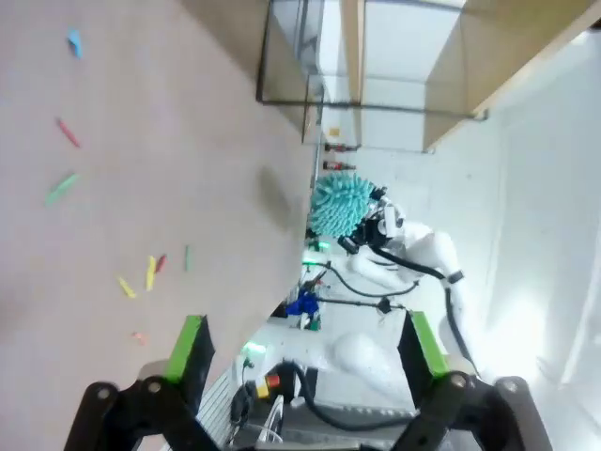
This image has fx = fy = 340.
> How far does the surface at <522, 430> lie from the point of view of this shot?
A: 11.7 centimeters
B: 6.3 centimeters
B: 6.3 centimeters
> the camera and the surface at <53, 112> more than 8 centimeters apart?
A: No
B: Yes
B: Yes
> Relative to the camera, is the surface at <167, 104> nearer than the surface at <519, 344>?
A: Yes
B: No
A: Yes
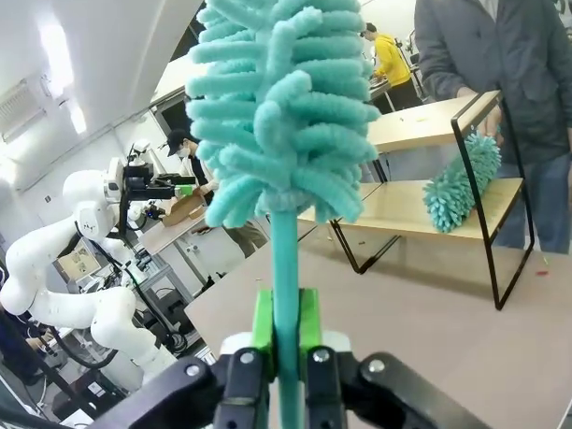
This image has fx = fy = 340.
> How far does the surface at <243, 81> lie from the point of view of this shot?
A: 10.2 centimeters
B: 5.6 centimeters
A: 10.2 centimeters
> the camera and the surface at <263, 195> more than 5.3 centimeters apart?
A: No
B: Yes
B: Yes
> Relative to the camera, is the surface at <59, 408> nearer than the surface at <323, 70>?
A: Yes
B: No
B: No
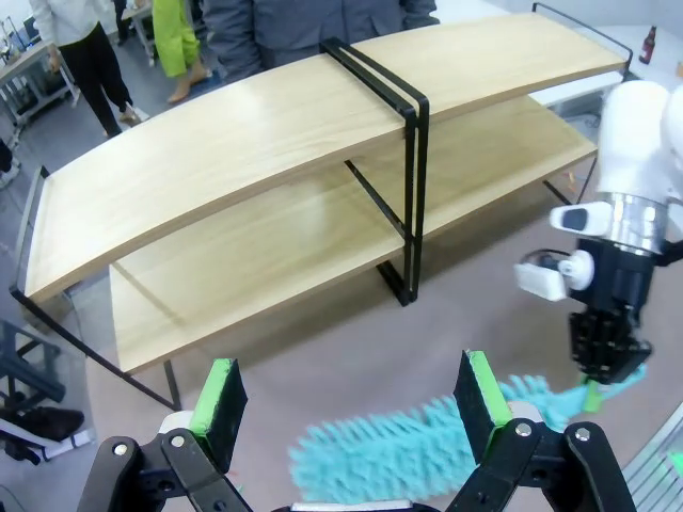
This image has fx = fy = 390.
> How far does the surface at <608, 26> lie from the point of view of this shot?
A: 81.8 centimeters
B: 139.1 centimeters
C: 401.6 centimeters
D: 236.3 centimeters
B: 139.1 centimeters
> the camera and the surface at <404, 355> more than 20 centimeters apart?
A: No
B: Yes
B: Yes
> Relative to the camera, is the surface at <93, 47> nearer than the surface at <630, 249>?
A: Yes
B: No
B: No
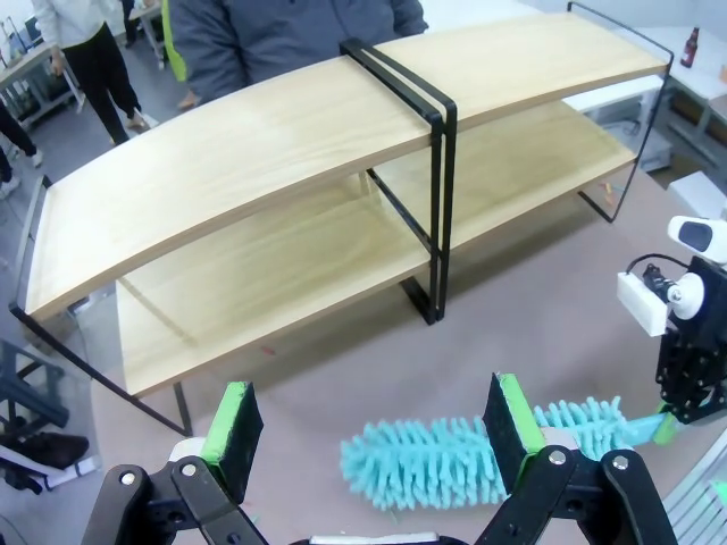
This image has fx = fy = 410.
> How far does the surface at <707, 221> lie from the point of view of this shot?
A: 16.3 centimeters
B: 25.2 centimeters
C: 38.9 centimeters
B: 25.2 centimeters
> the camera and the shelves at <285, 136> more than 20 centimeters apart?
A: No
B: Yes
B: Yes
> Relative to the camera, is the surface at <60, 162> nearer than the surface at <481, 59>?
A: No
B: Yes
A: No
